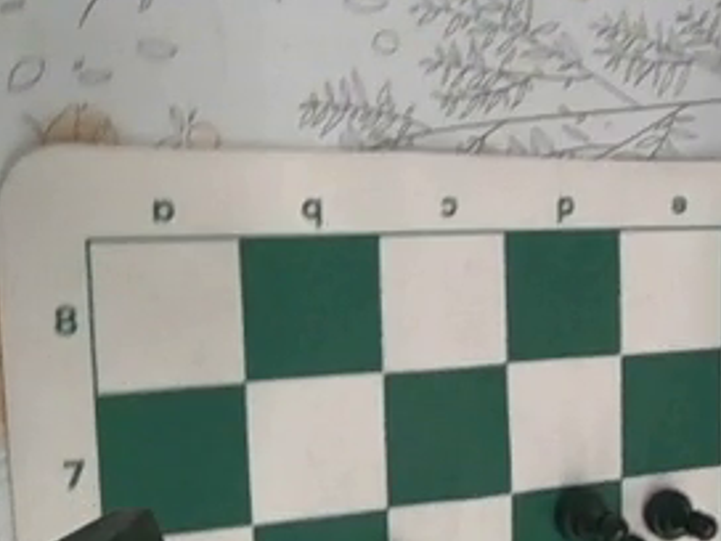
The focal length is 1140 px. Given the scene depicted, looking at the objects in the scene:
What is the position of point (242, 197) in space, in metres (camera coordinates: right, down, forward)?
(-0.029, -0.018, 0.295)

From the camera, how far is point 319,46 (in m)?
0.303

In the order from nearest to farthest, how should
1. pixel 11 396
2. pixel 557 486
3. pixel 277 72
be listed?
pixel 11 396 → pixel 277 72 → pixel 557 486

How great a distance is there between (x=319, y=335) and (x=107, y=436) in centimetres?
5.8

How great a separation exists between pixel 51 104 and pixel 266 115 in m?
0.051

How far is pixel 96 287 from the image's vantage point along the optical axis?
0.284 meters

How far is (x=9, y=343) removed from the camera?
0.277 meters

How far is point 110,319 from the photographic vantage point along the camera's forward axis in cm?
28.4

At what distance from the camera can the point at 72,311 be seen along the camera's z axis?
28.1 cm

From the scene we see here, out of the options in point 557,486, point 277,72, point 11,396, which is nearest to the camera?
point 11,396

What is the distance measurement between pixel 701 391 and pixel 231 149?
15.6cm

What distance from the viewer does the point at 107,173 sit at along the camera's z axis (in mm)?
285

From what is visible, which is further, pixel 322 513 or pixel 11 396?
pixel 322 513

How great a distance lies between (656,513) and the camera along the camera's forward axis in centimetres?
32.9

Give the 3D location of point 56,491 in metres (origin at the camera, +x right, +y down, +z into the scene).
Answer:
(-0.072, 0.054, 0.280)

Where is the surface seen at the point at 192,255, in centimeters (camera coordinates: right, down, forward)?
(-4.1, -0.3, 29.1)

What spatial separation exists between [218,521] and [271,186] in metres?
0.086

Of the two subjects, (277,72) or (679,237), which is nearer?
(277,72)

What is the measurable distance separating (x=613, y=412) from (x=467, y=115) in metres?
0.096

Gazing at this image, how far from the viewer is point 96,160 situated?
28.4cm

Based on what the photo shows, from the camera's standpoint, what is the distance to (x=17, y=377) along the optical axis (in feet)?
0.911

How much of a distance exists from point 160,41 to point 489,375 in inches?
4.76

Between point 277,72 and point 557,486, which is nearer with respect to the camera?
point 277,72
